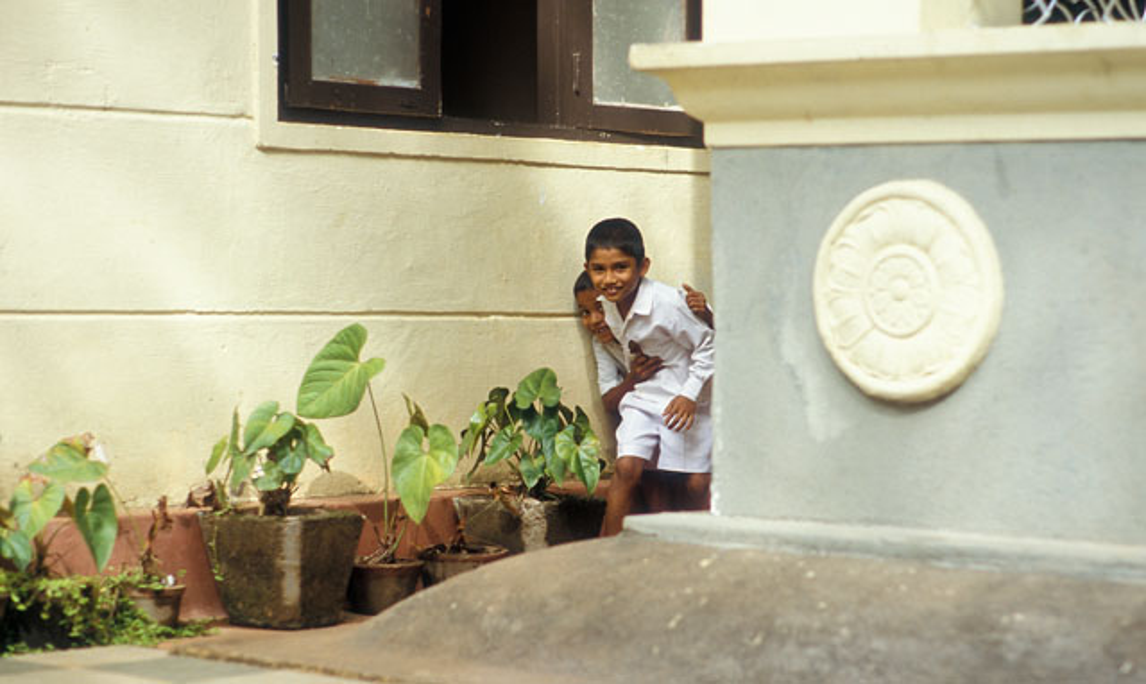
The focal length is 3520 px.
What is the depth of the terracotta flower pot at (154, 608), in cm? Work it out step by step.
Endpoints: (129, 594), (183, 594)
Physical size ~ 18.2 cm
Size in pixels = 183 - 129 = 54 px
Depth = focal length * physical size / size in pixels = 3520 * 18.2 / 54 = 1186.4 cm
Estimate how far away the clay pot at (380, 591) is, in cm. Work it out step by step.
Endpoints: (348, 588), (419, 588)
Physical size ~ 26.4 cm
Size in pixels = 419 - 348 = 71 px
Depth = focal length * physical size / size in pixels = 3520 * 26.4 / 71 = 1308.8 cm
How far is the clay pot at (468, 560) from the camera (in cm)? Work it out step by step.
Endpoints: (422, 583), (507, 551)
Physical size ~ 34.3 cm
Size in pixels = sqrt((507 - 422)**2 + (583 - 551)**2) = 91 px
Depth = focal length * physical size / size in pixels = 3520 * 34.3 / 91 = 1326.8 cm
